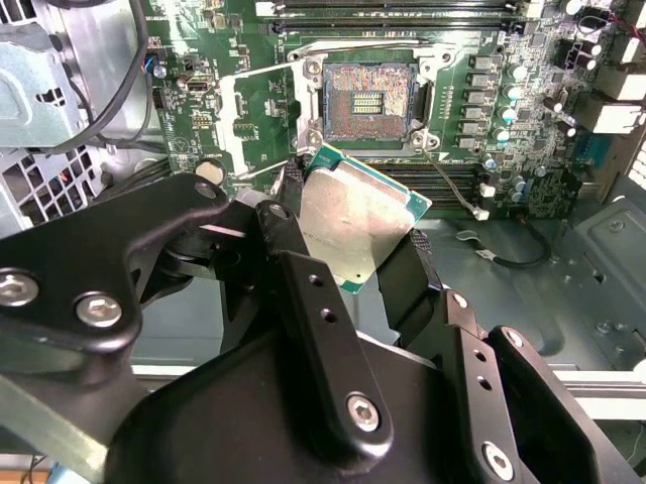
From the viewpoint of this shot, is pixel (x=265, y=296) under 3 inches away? no
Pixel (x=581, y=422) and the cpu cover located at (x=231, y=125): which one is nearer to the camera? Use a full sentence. Between pixel (x=581, y=422) and the cpu cover located at (x=231, y=125), the one more in the foreground is pixel (x=581, y=422).
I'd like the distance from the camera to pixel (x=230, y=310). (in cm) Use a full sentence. Seen from the camera, pixel (x=230, y=310) lies at a depth of 10.9 centimetres.
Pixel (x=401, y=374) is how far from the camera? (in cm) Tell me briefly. In camera coordinates, pixel (x=401, y=374) has a depth of 8.4 centimetres.
